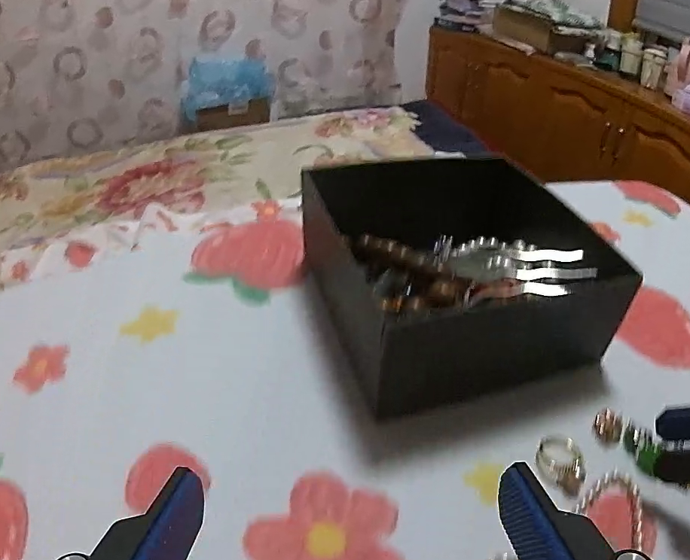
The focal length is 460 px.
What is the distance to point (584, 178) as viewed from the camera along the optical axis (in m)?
1.433

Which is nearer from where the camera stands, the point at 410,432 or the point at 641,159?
the point at 410,432

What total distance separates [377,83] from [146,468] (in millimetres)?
2152

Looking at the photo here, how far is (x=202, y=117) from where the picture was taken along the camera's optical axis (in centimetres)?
168.1

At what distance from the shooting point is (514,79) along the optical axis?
5.347 ft

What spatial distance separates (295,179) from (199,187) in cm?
21.8

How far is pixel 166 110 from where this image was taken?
180.7 cm

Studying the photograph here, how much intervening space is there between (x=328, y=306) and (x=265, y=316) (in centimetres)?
3.2

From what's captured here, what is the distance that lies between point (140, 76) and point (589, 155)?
1743 mm

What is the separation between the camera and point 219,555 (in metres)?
0.136

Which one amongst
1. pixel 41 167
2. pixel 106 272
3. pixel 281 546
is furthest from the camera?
pixel 41 167

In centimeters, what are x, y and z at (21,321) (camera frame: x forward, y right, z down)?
(23.1, -19.7, 1.7)

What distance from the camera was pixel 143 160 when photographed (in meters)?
1.126

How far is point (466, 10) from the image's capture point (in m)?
1.823

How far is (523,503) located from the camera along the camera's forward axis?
0.091 m

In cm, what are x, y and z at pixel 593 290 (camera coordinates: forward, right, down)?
(17.0, 10.1, 0.2)

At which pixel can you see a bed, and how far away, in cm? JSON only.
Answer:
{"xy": [112, 185], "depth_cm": 102.8}

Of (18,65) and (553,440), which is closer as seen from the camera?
(553,440)
